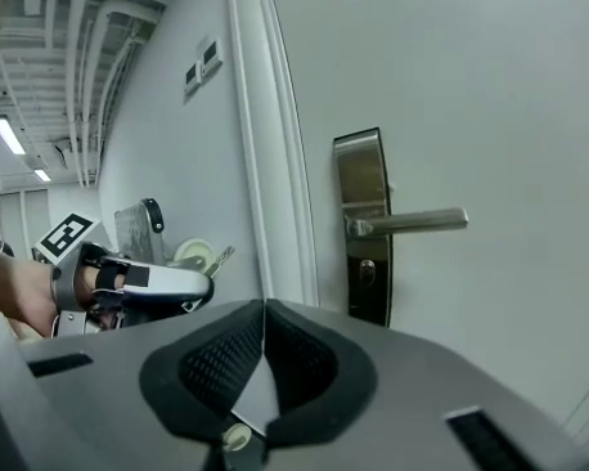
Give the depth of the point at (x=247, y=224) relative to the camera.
42.2 cm.

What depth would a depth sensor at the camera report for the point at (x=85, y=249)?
12.4 cm.

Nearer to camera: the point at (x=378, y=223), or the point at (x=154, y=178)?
The point at (x=378, y=223).

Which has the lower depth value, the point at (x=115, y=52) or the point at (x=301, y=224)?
The point at (x=301, y=224).

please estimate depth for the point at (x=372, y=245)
28.1 cm.

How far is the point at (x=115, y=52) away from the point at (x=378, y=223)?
209.2 cm.

